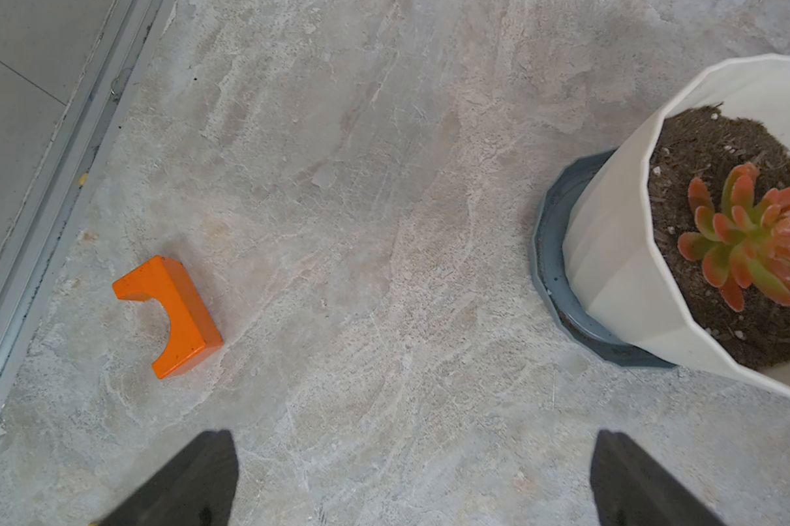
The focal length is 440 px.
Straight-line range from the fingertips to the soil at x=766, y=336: 0.207 metres.
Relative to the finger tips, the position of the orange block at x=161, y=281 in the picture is higher.
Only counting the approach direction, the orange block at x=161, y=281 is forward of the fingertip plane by 0.145 metres.
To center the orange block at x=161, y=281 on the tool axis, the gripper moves 0.148 metres left and 0.067 metres down.
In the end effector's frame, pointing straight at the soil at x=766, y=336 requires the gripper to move down.
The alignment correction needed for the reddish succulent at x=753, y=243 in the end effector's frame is 0.158 metres right and 0.022 metres down.
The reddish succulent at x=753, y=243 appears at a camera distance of 0.205 metres.
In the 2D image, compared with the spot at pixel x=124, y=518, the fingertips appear higher.
